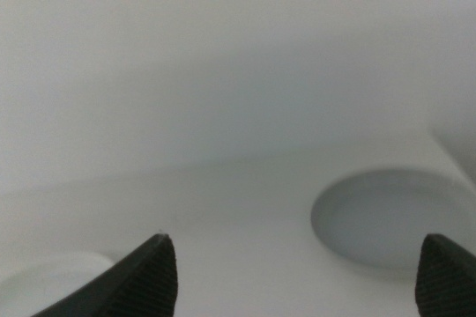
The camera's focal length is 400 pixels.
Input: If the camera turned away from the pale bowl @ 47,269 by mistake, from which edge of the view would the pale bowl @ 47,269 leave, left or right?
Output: Left
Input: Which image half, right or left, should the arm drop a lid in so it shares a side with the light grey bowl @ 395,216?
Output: Right
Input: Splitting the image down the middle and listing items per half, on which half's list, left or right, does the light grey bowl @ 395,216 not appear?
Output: Left
